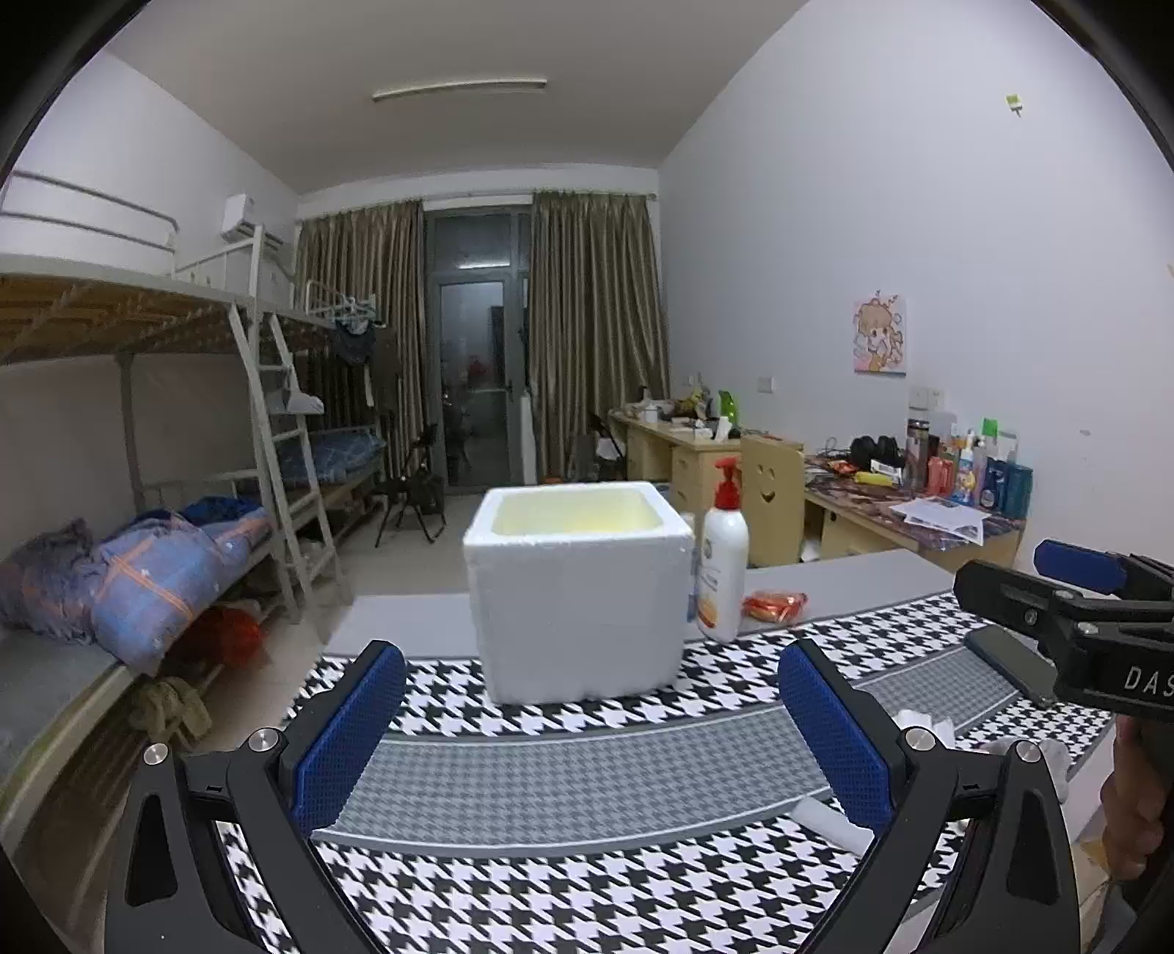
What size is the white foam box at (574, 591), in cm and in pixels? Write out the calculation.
True size: about 17.3 cm
Edges: (471, 599), (689, 583)
Apparent size = sqrt((689 - 471)^2 + (599 - 583)^2) = 219 px
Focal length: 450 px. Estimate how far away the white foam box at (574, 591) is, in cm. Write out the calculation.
Distance from the camera = focal length * true size / apparent size = 450 * 17.3 / 219 = 35.5 cm
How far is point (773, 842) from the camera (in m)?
0.221
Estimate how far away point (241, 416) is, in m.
2.529
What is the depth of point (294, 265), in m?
3.003
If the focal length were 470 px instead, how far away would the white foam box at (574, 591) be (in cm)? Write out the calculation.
Distance from the camera = focal length * true size / apparent size = 470 * 17.3 / 219 = 37.1 cm
